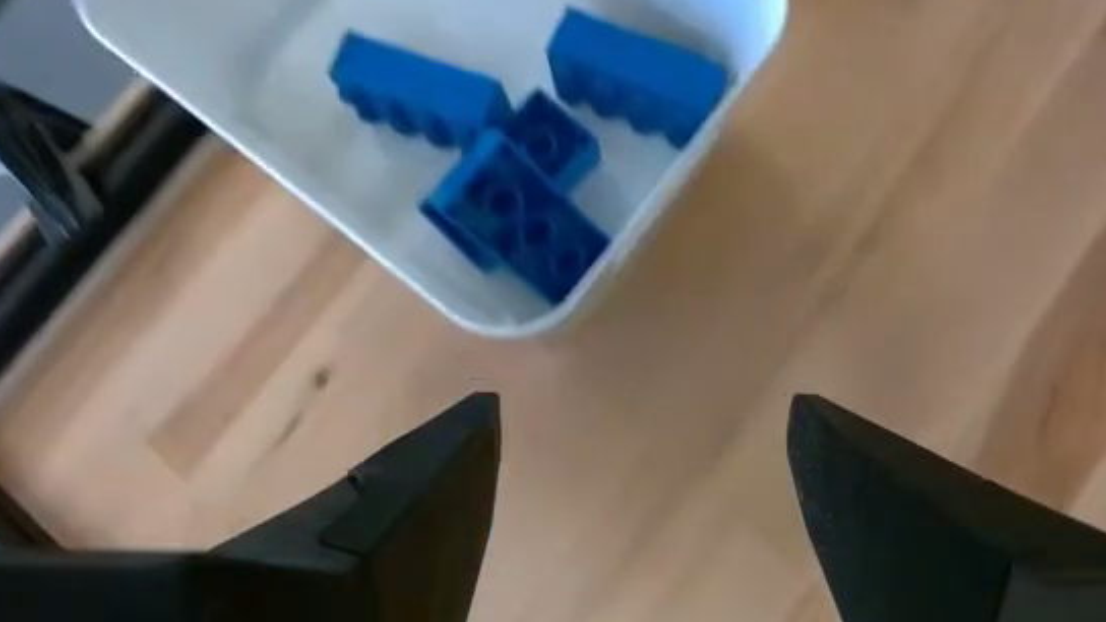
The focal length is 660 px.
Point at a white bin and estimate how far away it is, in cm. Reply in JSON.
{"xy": [228, 21], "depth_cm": 25.8}
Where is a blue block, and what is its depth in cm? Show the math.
Position in the image: (647, 82)
Opposite edges: (617, 117), (648, 37)
Size in pixels = √((648 - 617)² + (117 - 37)²) = 86 px
True size ≈ 3.1 cm
Depth = focal length × true size / size in pixels = 660 × 3.1 / 86 = 23.8 cm
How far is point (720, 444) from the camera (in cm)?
24.3
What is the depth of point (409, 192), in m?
0.266
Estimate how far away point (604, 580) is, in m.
0.239
